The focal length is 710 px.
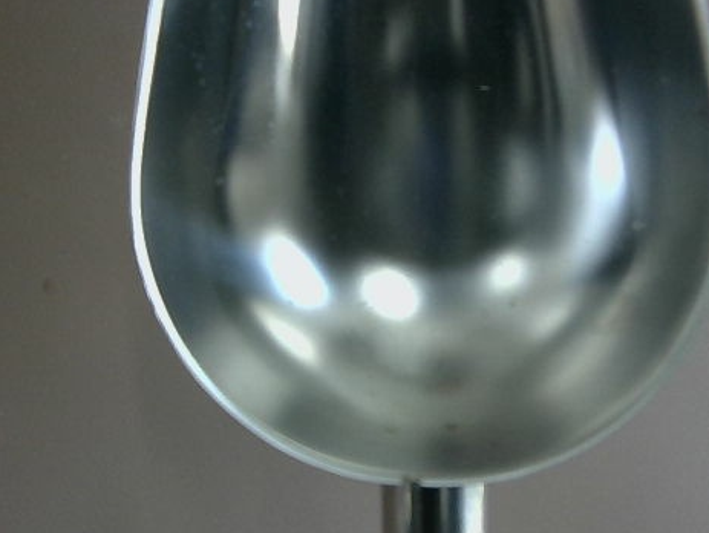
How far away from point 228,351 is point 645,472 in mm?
213

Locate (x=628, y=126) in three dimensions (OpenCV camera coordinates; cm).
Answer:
(5.9, -3.0, 15.0)

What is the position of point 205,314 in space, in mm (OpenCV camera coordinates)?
(-26, 8, 126)

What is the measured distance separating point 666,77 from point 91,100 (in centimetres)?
15.4

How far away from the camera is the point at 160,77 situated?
132 millimetres

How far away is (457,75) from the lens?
0.143m

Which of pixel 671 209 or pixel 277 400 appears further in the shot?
pixel 671 209

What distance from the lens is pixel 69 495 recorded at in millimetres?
236

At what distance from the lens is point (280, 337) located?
0.130 meters

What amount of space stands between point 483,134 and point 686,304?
0.058m

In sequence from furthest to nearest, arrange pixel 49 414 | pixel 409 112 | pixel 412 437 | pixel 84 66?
pixel 49 414 > pixel 84 66 > pixel 409 112 > pixel 412 437

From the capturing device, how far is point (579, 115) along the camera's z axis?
5.71 inches

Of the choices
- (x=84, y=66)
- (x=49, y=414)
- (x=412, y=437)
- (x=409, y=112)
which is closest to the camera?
(x=412, y=437)

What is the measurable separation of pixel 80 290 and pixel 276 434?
4.80 inches

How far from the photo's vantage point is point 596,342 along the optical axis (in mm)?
138

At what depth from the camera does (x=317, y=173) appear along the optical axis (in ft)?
0.454

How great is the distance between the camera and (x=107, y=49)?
0.651 ft

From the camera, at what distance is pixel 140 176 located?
0.127 metres

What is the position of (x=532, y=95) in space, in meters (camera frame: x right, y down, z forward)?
(0.037, -0.035, 0.144)

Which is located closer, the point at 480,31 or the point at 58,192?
the point at 480,31

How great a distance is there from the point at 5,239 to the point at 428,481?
15.4 centimetres

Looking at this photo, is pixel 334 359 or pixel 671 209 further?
pixel 671 209

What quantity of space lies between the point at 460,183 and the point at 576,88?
1.28 inches
